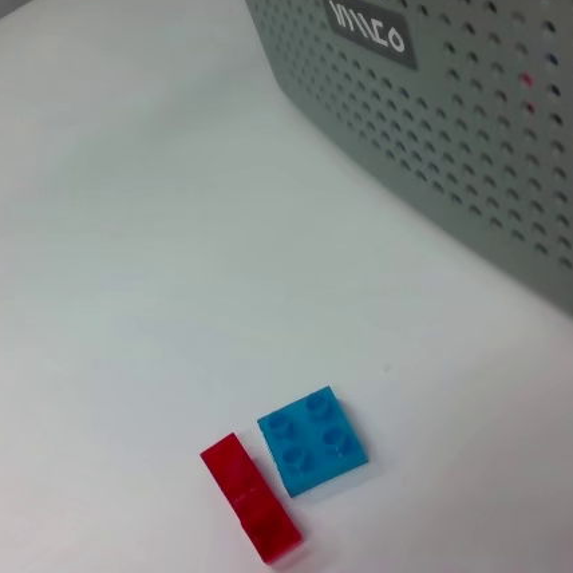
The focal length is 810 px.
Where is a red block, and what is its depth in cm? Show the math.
Pixel: (252, 514)
Endpoints: (233, 511), (269, 487)
Size in pixels = sqrt((269 - 233)^2 + (511 - 487)^2) = 43 px
Physical size: about 1.5 cm
Distance = focal length * physical size / size in pixels = 810 * 1.5 / 43 = 28.3 cm
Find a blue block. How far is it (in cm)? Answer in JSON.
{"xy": [313, 439], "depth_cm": 30.0}
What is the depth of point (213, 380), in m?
0.347
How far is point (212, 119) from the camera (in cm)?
47.8
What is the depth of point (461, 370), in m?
0.307
